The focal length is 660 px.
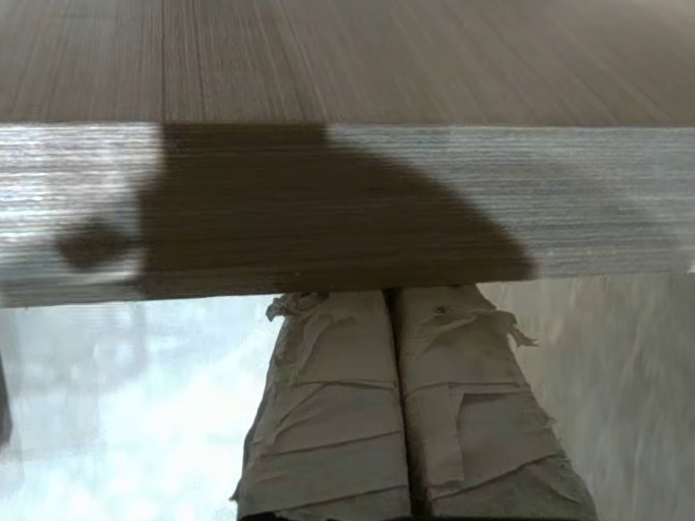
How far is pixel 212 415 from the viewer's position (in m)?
0.966

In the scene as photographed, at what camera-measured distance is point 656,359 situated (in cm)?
45.7

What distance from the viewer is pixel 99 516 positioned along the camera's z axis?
103.4cm

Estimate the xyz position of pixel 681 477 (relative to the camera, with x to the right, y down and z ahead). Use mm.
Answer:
(217, 141, 439)

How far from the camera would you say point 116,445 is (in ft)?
3.119

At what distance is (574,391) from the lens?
0.548 meters

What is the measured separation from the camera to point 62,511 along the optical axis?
1.005m

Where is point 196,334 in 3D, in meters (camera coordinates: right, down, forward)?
(-0.204, 0.097, 0.873)

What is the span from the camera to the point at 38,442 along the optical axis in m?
0.904

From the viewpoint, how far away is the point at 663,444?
453mm

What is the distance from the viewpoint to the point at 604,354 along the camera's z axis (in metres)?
0.508

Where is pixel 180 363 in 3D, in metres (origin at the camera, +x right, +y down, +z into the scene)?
(-0.231, 0.140, 0.892)

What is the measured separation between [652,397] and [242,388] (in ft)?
2.013
